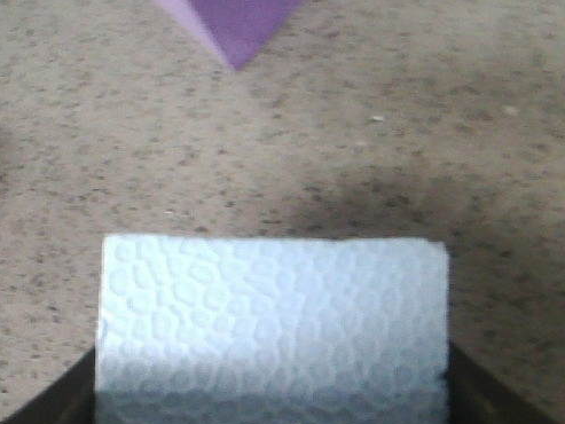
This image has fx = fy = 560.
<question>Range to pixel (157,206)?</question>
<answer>22.2 centimetres</answer>
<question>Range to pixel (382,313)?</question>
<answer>9.3 centimetres</answer>
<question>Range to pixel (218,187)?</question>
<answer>21.9 centimetres</answer>
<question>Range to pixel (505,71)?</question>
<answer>20.7 centimetres</answer>
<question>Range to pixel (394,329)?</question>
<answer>9.3 centimetres</answer>
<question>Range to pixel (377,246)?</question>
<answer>9.6 centimetres</answer>
